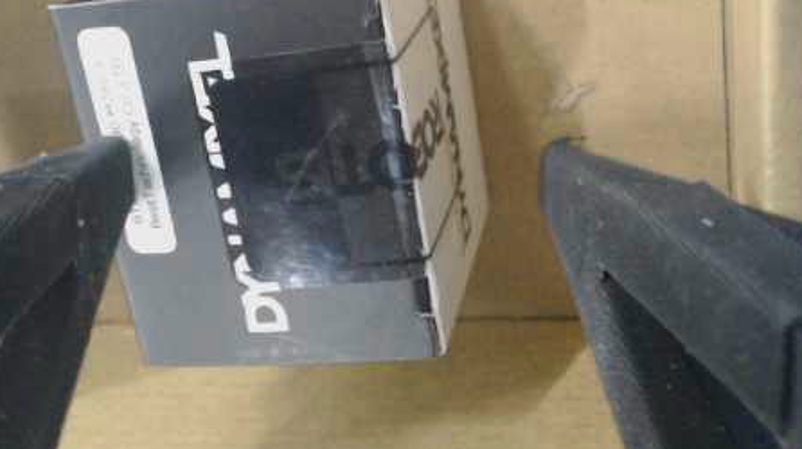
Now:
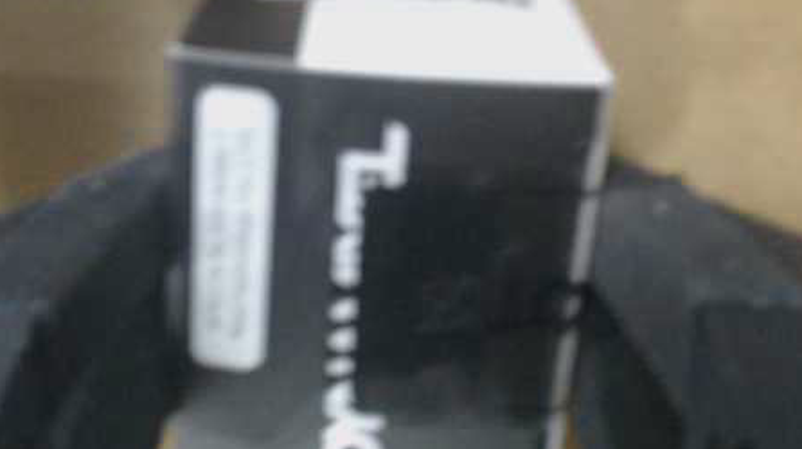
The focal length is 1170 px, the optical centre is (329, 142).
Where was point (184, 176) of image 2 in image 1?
moved
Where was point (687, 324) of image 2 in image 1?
on the gripper
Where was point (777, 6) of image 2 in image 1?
out of view
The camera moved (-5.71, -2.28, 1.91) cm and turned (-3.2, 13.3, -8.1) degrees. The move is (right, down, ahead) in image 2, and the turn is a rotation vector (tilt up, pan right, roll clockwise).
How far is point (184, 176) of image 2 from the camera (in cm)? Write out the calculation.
In image 1: it moved, so can't triangulate
Depth ≈ 12.9 cm
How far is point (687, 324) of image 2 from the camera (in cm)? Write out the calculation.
In image 1: it moves with the camera, so can't triangulate
Depth ≈ 10.2 cm
